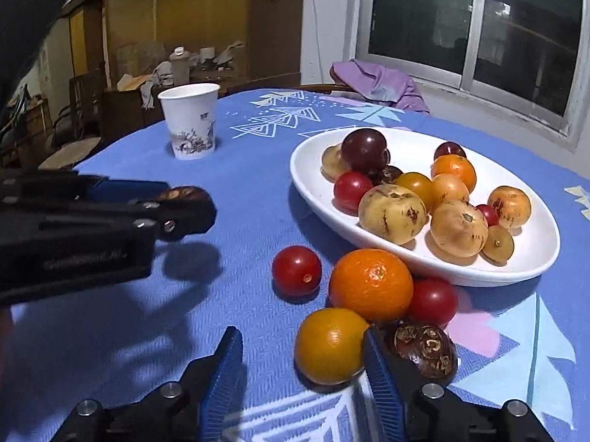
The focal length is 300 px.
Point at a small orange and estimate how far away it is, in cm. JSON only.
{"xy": [332, 353], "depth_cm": 12.2}
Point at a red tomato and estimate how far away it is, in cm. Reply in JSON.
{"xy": [433, 302], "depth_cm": 15.4}
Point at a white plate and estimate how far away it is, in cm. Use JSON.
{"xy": [539, 238], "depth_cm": 20.6}
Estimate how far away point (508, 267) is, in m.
0.191
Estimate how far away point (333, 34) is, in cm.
112.6
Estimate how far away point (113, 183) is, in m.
0.143
